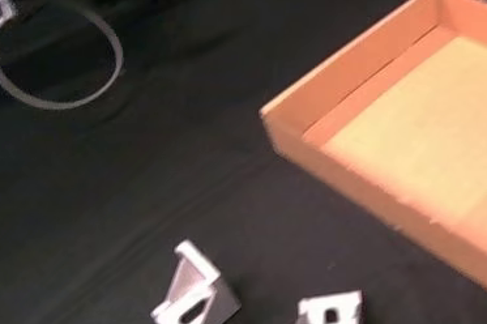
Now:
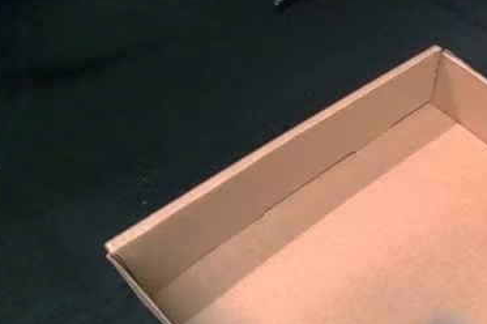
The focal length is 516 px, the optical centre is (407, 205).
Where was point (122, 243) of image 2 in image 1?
[270, 108]
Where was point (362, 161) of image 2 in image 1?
[398, 65]
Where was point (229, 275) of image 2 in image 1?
[328, 133]
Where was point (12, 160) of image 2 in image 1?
[188, 96]
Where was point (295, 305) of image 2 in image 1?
[370, 142]
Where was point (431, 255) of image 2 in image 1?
[449, 107]
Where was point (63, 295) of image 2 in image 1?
[237, 155]
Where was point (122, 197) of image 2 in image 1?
[256, 105]
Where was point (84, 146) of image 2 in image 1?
[226, 83]
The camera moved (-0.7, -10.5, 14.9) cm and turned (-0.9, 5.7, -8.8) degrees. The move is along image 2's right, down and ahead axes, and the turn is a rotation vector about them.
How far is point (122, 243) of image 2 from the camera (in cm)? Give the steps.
Same point in image 1: (270, 108)
Lens distortion: small
Corrected for the turn = (270, 108) rotated by (0.9, -5.7, 8.8) degrees = (231, 72)
Parallax in y = 72 - 243 = -171 px
Pixels from centre = 72 - 205 = -133 px
Depth = (focal length * move down - pixels from centre * move ahead) / parallax = (516 * (-10.5) - (-133) * 14.9) / (-171) = (-5418 - (-1981.7)) / (-171) = -3436.3 / (-171) = 20.1 cm
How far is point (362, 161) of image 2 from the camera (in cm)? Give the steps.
Same point in image 1: (398, 65)
Lens distortion: small
Corrected for the turn = (398, 65) rotated by (0.9, -5.7, 8.8) degrees = (369, 52)
Parallax in y = 52 - 161 = -109 px
Pixels from centre = 52 - 205 = -153 px
Depth = (focal length * move down - pixels from centre * move ahead) / parallax = (516 * (-10.5) - (-153) * 14.9) / (-109) = (-5418 - (-2279.7)) / (-109) = -3138.3 / (-109) = 28.8 cm
